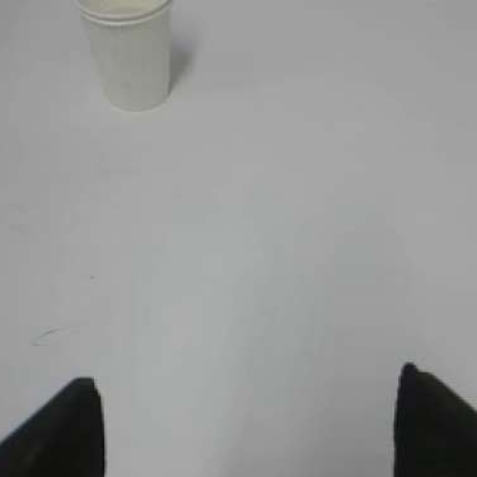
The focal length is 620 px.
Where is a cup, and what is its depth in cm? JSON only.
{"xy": [127, 31], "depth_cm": 43.4}
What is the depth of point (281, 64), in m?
0.547
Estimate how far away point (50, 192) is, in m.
0.446
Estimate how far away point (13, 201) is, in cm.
44.0
